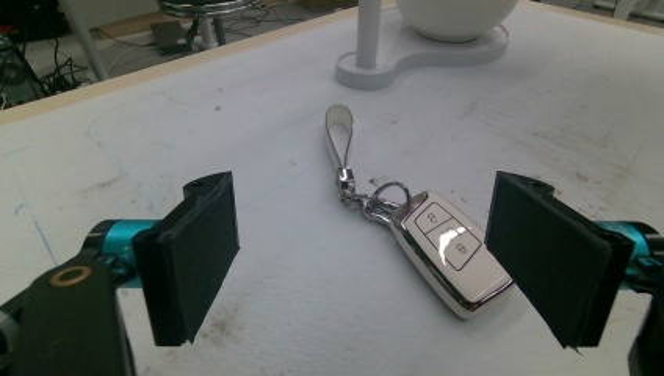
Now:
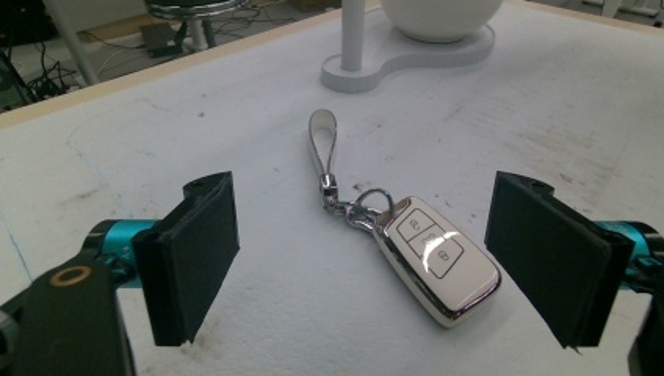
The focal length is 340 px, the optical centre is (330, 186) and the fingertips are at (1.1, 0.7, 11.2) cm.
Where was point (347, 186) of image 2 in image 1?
[364, 180]
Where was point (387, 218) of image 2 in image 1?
[404, 212]
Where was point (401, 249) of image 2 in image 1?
[419, 242]
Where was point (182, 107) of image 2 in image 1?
[198, 101]
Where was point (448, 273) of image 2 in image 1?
[466, 265]
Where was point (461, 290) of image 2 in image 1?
[479, 282]
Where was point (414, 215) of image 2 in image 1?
[431, 208]
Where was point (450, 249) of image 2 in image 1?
[468, 242]
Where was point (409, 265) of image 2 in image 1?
[427, 257]
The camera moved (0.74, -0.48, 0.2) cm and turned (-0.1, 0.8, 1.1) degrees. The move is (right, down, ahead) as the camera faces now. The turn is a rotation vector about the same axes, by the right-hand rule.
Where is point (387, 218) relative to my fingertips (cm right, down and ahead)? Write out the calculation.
In image 1: (404, 212)
Lens distortion: small, but there's too little parallax to triangulate reliably
Estimated depth ≈ 18.1 cm
Right of the camera = (x − centre x) × depth / focal length = (387 − 330) × 18.1 / 340 = 3.0 cm
Down from the camera = (y − centre y) × depth / focal length = (218 − 186) × 18.1 / 340 = 1.7 cm
From the fingertips = (right, down, depth) − fingertips = (3.0, 1.7, 18.1) − (1.1, 0.7, 11.2) = (1.9, 1.0, 6.9) cm
Is that point where the fingertips would close? no
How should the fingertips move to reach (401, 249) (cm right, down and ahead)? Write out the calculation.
In image 1: (419, 242)
Lens distortion: small
Without the rotation = (419, 242) rotated by (0.1, -0.8, -1.1) degrees = (415, 240)
Parallax in x = 415 − 401 = 14 px
Pixels from centre = 415 − 330 = 85 px
Depth = (focal length × move right − pixels from centre × move ahead) / parallax = (340 × 0.74 − 85 × 0.2) / 14 = (251.6 − 17) / 14 = 234.6 / 14 = 16.8 cm
Right of the camera = (x − centre x) × depth / focal length = (401 − 330) × 16.8 / 340 = 3.5 cm
Down from the camera = (y − centre y) × depth / focal length = (249 − 186) × 16.8 / 340 = 3.1 cm
From the fingertips = (right, down, depth) − fingertips = (3.5, 3.1, 16.8) − (1.1, 0.7, 11.2) = (2.4, 2.4, 5.6) cm
Is that point where the fingertips would close? no
